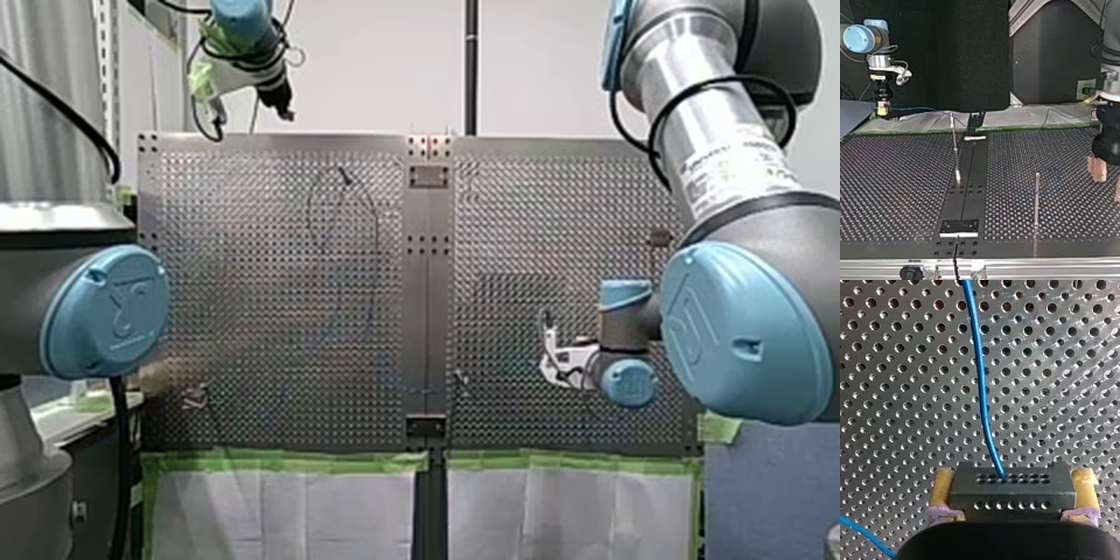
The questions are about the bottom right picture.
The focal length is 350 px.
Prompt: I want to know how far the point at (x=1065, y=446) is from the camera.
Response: 37.3 cm

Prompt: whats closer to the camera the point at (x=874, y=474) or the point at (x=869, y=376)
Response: the point at (x=869, y=376)

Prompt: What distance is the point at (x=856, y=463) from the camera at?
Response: 40.8 cm

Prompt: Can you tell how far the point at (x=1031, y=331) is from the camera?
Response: 32.3 cm

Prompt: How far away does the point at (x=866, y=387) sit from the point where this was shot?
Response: 36.6 cm

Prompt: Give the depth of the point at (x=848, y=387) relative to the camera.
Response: 36.5 cm

